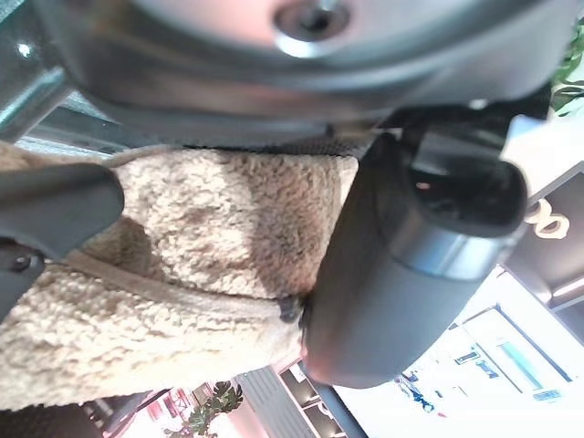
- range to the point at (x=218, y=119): 2 inches
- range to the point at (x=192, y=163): 4 inches
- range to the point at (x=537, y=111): 2 inches
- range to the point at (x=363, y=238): 3 inches
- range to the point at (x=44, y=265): 3 inches
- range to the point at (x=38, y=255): 3 inches
